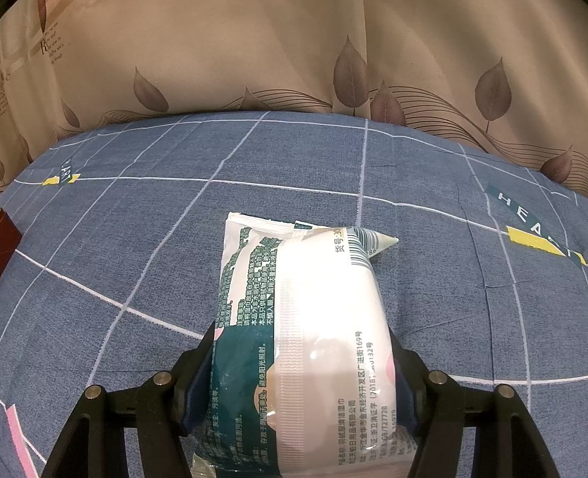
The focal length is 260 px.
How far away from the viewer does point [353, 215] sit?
Around 0.171 m.

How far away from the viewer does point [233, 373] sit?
Around 0.078 m.

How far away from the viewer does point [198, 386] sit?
Around 0.070 m.

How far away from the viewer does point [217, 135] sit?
Around 0.268 m.

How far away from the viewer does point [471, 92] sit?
Around 0.222 m.

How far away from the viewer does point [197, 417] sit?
Around 0.063 m.

